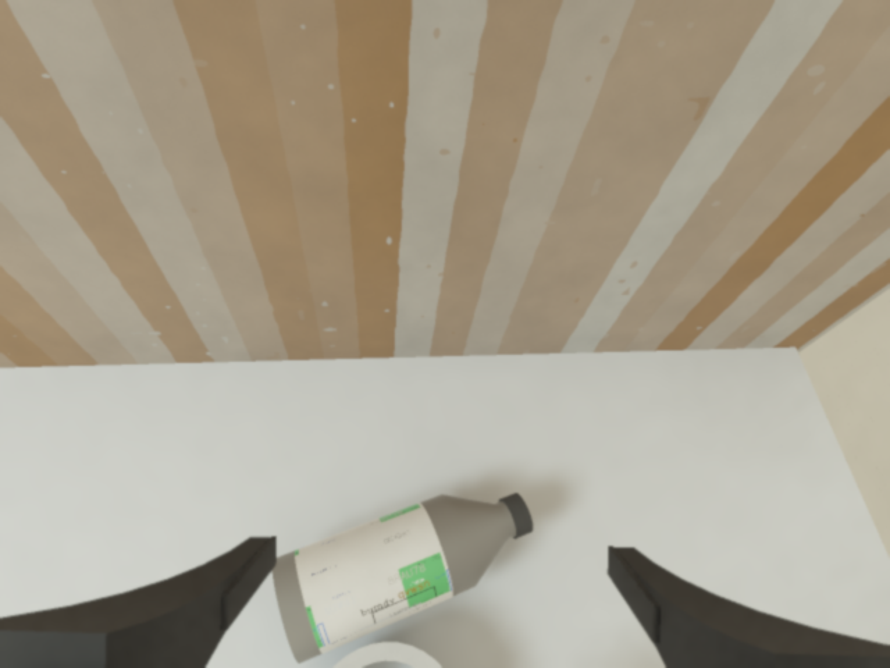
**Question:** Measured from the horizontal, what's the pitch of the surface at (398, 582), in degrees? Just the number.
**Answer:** 25

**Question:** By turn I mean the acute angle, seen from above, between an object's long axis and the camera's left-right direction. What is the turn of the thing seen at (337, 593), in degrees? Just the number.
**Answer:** 22

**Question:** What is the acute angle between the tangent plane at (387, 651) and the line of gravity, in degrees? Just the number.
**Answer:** 90

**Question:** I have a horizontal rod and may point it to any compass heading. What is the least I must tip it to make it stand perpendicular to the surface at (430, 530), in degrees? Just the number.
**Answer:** 76

